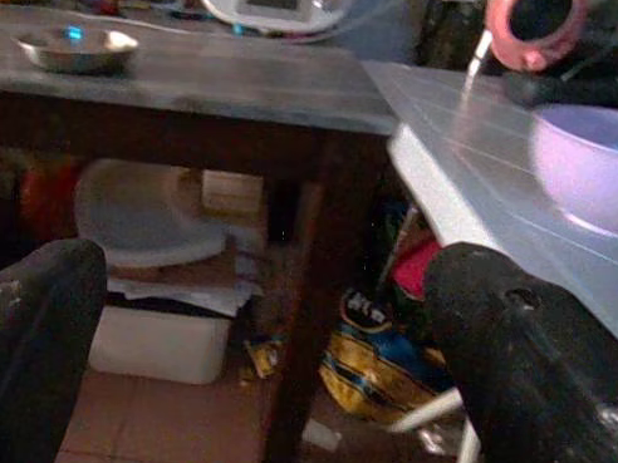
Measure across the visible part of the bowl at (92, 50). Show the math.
Actual size ≈ 12.1 cm
Edges: (23, 50), (136, 50)
Size in the image = 136 - 23 = 113 px
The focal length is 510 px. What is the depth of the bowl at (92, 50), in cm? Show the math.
Distance from the camera = focal length * actual size / size in the image = 510 * 12.1 / 113 = 54.6 cm
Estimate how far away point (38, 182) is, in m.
1.091
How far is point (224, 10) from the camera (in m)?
0.841
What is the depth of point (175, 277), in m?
0.980
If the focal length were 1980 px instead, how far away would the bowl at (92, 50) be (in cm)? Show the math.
Distance from the camera = focal length * actual size / size in the image = 1980 * 12.1 / 113 = 212.0 cm
